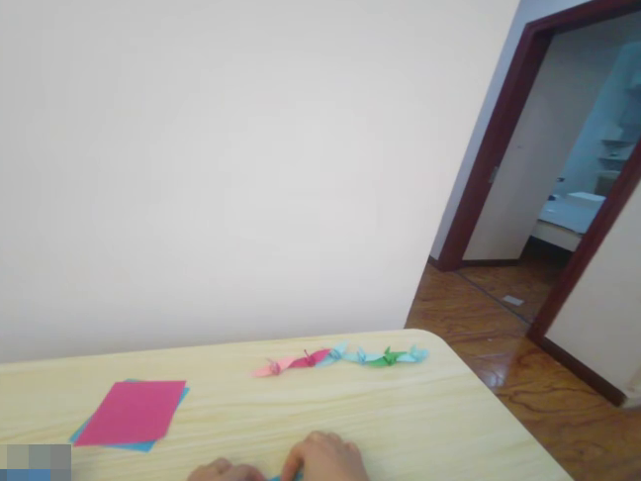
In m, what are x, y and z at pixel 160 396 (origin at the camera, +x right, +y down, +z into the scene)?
(-0.226, 0.289, 0.486)

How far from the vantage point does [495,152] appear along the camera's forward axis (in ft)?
6.50

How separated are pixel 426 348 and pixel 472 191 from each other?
1.89 metres

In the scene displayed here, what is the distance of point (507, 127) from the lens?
75.33 inches

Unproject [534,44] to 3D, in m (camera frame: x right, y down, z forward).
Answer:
(1.211, -1.472, 1.606)

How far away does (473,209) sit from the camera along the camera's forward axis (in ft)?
7.24

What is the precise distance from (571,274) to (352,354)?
148.5 centimetres

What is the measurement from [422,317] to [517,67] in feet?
6.49

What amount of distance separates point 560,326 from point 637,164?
1.01 metres

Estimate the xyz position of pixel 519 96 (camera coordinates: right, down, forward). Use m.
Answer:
(1.236, -1.187, 1.809)

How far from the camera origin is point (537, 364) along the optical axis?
4.863ft

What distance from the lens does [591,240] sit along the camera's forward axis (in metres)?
1.42

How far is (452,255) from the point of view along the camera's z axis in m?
2.43

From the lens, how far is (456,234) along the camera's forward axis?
2320mm

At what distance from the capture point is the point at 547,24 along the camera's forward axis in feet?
5.01

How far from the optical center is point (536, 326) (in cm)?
169.3
